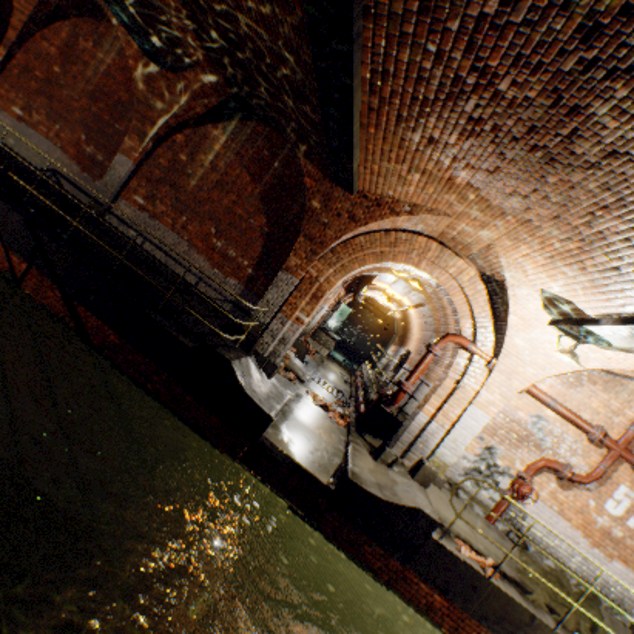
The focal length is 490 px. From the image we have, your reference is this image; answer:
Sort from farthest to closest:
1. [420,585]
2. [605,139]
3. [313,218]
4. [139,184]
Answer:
[139,184] > [313,218] > [420,585] > [605,139]

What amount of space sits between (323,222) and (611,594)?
380 inches

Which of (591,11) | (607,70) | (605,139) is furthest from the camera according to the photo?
(605,139)

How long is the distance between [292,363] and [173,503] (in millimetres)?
7333

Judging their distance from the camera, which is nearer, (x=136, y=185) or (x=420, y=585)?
(x=420, y=585)

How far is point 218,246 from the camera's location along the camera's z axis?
38.0 ft

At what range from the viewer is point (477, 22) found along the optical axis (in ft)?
13.2

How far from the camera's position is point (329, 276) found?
11396mm

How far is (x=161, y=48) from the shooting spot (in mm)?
9715

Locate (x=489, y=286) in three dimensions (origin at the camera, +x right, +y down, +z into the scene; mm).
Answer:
(3547, -664, 10950)

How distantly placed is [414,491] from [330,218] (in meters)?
5.77

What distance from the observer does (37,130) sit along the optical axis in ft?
39.2

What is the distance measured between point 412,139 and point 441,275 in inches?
196

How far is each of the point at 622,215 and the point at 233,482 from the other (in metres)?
7.44

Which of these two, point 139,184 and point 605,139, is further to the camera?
point 139,184

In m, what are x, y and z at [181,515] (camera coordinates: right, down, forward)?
(-2.65, 3.81, 9.26)

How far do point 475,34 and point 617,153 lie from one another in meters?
1.71

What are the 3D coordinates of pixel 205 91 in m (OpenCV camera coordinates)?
(-2.48, -4.94, 10.52)

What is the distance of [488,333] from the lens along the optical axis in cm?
1102

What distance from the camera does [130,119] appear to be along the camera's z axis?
38.6 ft

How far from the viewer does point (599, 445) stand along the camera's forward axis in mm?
10977

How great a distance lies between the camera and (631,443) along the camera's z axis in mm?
10942

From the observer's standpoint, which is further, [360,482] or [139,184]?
[139,184]
